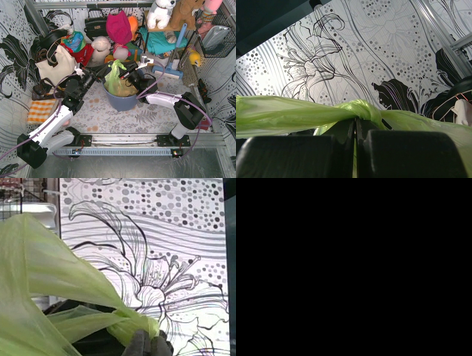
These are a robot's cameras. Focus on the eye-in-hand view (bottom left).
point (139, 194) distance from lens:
37.0 inches
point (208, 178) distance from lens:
40.1 inches
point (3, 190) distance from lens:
26.8 inches
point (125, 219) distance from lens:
36.1 inches
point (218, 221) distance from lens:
39.7 inches
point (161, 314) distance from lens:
35.6 inches
